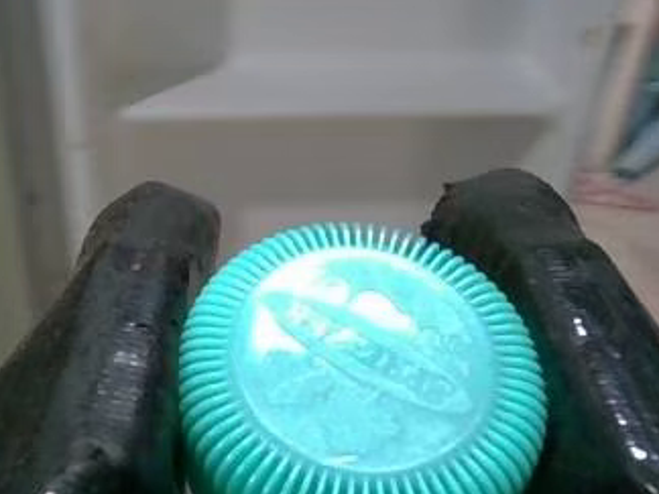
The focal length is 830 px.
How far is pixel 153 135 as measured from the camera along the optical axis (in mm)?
549

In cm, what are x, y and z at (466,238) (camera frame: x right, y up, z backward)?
(1.4, 0.1, -8.8)

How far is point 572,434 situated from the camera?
6.8 cm

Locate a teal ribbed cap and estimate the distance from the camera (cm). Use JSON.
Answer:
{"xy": [361, 387], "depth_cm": 6.9}

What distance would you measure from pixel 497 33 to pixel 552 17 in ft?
0.134

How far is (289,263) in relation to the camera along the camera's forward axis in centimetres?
7.6

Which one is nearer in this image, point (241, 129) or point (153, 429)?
point (153, 429)

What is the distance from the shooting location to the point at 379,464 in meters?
0.066

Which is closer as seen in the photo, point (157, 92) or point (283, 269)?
point (283, 269)

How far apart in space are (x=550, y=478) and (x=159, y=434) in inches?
1.28

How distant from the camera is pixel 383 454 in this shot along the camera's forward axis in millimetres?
66

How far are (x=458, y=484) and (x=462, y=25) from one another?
563mm

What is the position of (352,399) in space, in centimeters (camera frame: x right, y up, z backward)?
(0.2, -1.2, -6.8)

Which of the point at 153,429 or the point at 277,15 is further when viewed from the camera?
the point at 277,15

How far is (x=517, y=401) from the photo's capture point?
0.230 feet

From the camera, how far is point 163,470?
2.52 inches

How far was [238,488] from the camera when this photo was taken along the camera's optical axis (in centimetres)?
6.6
